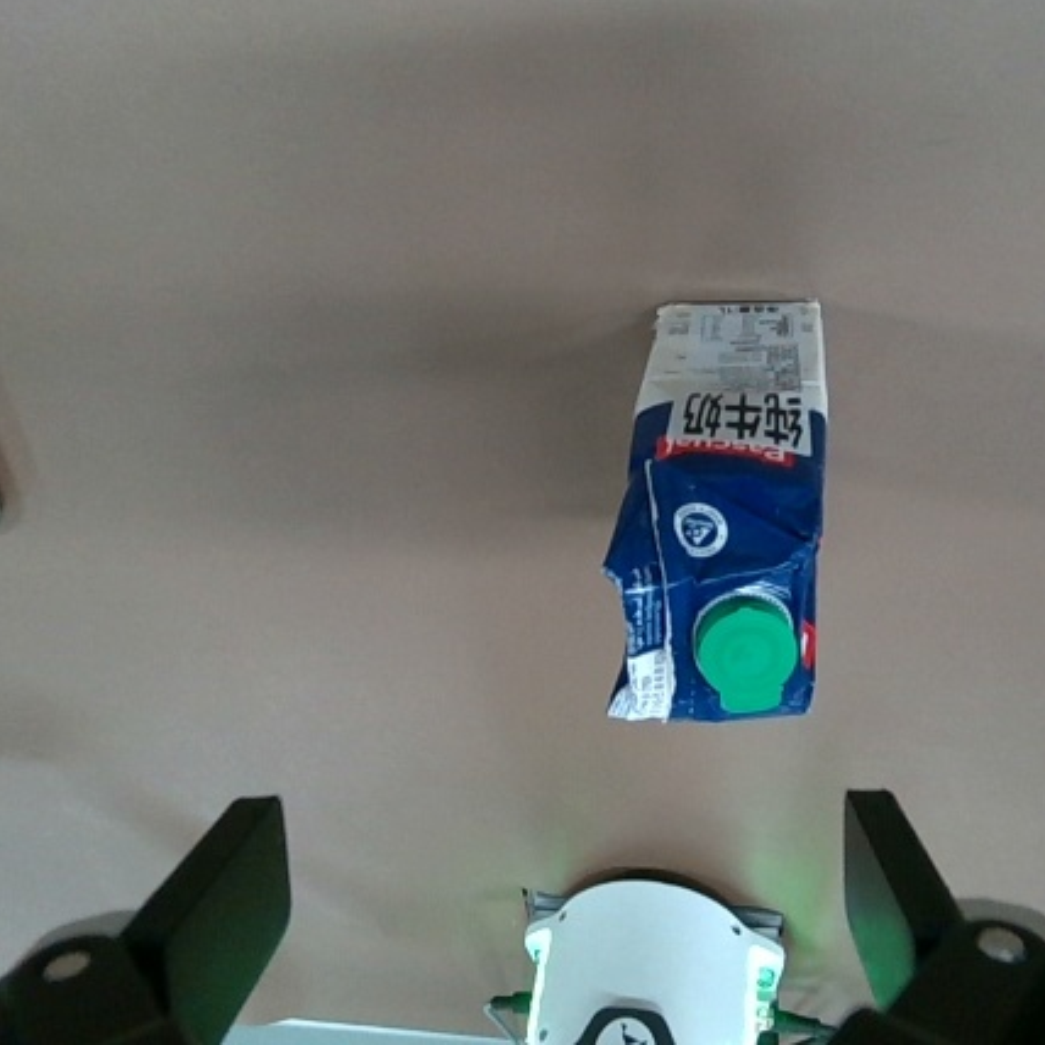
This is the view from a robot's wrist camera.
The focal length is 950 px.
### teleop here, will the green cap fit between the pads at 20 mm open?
no

